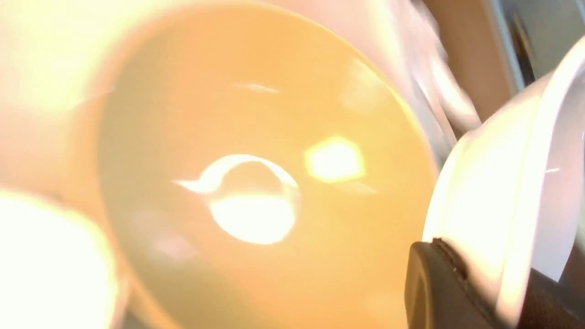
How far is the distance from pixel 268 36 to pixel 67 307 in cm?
21.5

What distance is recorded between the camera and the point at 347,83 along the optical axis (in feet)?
1.059

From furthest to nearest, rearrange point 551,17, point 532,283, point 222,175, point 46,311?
point 551,17 → point 222,175 → point 46,311 → point 532,283

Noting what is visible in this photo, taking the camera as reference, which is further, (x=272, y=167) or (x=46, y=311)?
(x=272, y=167)

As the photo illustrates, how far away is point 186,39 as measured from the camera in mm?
276

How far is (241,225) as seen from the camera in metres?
0.316

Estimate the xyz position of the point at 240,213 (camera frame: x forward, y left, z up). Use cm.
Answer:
(31.9, 4.2, -3.4)

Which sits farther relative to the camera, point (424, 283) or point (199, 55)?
point (199, 55)

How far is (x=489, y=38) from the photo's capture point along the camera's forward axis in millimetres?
526

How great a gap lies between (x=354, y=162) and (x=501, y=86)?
0.296 meters

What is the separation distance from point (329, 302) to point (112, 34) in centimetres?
31.1

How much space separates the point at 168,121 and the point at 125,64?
4.8cm

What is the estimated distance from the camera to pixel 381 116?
322 mm

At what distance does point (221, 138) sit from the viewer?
31.8 cm

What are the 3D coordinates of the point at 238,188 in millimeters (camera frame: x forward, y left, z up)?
(325, 44, -14)

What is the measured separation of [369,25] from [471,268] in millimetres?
298

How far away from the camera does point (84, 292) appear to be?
226 millimetres

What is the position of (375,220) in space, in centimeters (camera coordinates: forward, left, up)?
(31.4, -6.1, -3.9)

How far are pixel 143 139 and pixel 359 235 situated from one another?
16.9 cm

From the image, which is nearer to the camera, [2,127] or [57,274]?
[57,274]

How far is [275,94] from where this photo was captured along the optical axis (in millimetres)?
327

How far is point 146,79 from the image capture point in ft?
0.866

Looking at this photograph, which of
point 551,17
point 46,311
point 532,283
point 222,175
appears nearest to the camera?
point 532,283
